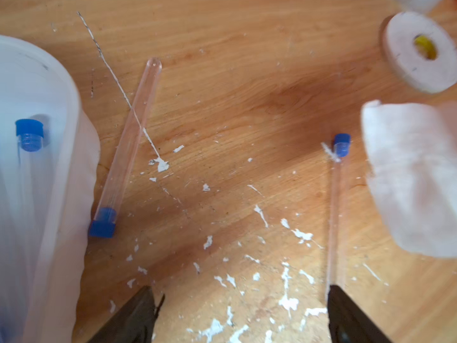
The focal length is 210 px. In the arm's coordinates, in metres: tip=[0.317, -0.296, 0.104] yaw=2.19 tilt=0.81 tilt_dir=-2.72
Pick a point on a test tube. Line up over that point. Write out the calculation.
Test tube: at (108, 208)
Going straight down, the gripper lands at: (220, 275)
Error right in the picture ≈ -0.093 m
Error up in the picture ≈ 0.049 m
Picture right, in the arm's axes = (cos(yaw), sin(yaw)) = (cos(2.19), sin(2.19)) = (-0.580, 0.814)
Picture up, in the arm's axes = (-sin(yaw), cos(yaw)) = (-0.814, -0.580)
Move = error right * picture right + error up * picture up = -0.093 * (-0.580, 0.814) + 0.049 * (-0.814, -0.580) = (0.014, -0.104) m
New position = tip + move = (0.317, -0.296) + (0.014, -0.104) = (0.331, -0.400) m
Distance to move = sqrt(0.014^2 + (-0.104)^2) = 0.105 m
Lined up before the move (within 0.02 m)? 0.105 >= 0.02, so no
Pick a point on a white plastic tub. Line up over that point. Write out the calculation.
White plastic tub: at (0, 81)
Going straight down, the gripper lands at: (220, 275)
Error right in the picture ≈ -0.167 m
Error up in the picture ≈ 0.126 m
Picture right, in the arm's axes = (cos(yaw), sin(yaw)) = (cos(2.19), sin(2.19)) = (-0.580, 0.814)
Picture up, in the arm's axes = (-sin(yaw), cos(yaw)) = (-0.814, -0.580)
Move = error right * picture right + error up * picture up = -0.167 * (-0.580, 0.814) + 0.126 * (-0.814, -0.580) = (-0.006, -0.209) m
New position = tip + move = (0.317, -0.296) + (-0.006, -0.209) = (0.311, -0.505) m
Distance to move = sqrt((-0.006)^2 + (-0.209)^2) = 0.209 m
Lined up before the move (within 0.02 m)? 0.209 >= 0.02, so no
